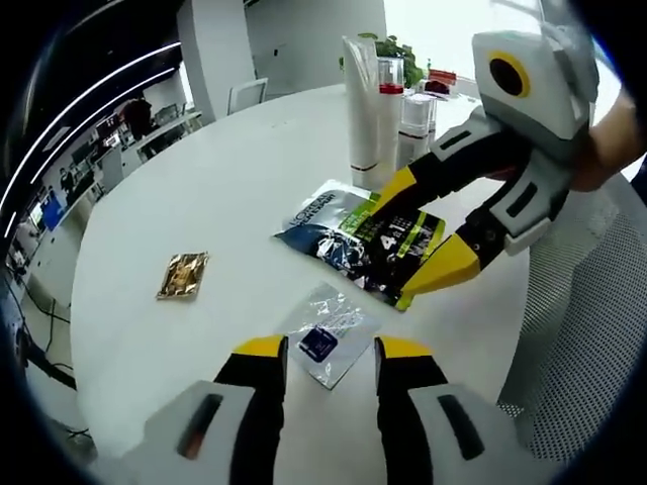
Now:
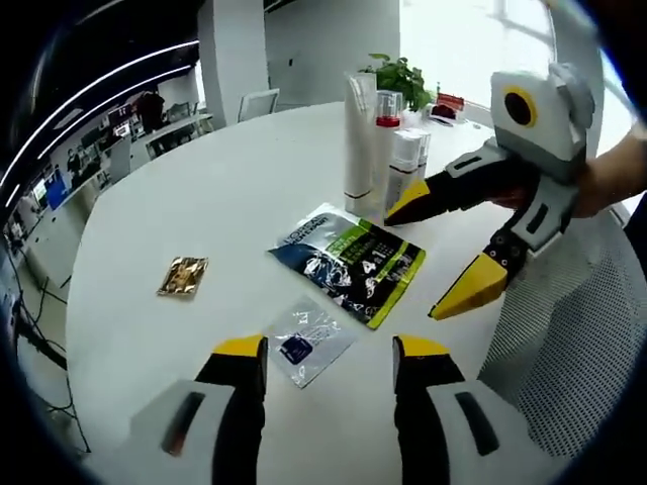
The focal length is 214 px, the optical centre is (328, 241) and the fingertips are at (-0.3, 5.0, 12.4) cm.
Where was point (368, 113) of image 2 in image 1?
[370, 80]
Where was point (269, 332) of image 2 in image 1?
[287, 328]
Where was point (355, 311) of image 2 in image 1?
[379, 293]
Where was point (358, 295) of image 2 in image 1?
[380, 274]
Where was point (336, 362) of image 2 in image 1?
[364, 354]
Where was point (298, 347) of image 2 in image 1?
[321, 341]
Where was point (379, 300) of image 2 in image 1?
[405, 278]
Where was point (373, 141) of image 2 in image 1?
[377, 110]
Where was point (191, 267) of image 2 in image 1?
[191, 264]
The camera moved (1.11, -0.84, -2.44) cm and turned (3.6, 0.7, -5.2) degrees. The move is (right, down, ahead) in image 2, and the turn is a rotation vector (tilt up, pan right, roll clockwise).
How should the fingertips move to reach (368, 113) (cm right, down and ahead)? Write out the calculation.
Match in image 1: (370, 80)
Lens distortion: too large to triangulate
Estimated depth ≈ 20.7 cm
Right of the camera ≈ 4.5 cm
Down from the camera ≈ -14.4 cm
Offset = (right, down, depth) - fingertips = (4.5, -14.4, 20.7) - (-0.3, 5.0, 12.4) = (4.8, -19.4, 8.3) cm
Would closing now pinch that exact spot? no
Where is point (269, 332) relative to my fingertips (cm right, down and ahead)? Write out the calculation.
Match in image 1: (287, 328)
Lens distortion: small
Corrected for the turn = (287, 328) rotated by (-3.6, -0.7, 5.2) degrees = (275, 340)
Shift in y = 340 - 332 = 8 px, too small to triangulate
Estimated depth ≈ 17.7 cm
Right of the camera ≈ -5.4 cm
Down from the camera ≈ 8.3 cm
Offset = (right, down, depth) - fingertips = (-5.4, 8.3, 17.7) - (-0.3, 5.0, 12.4) = (-5.1, 3.3, 5.3) cm
Would closing now pinch that exact spot? no
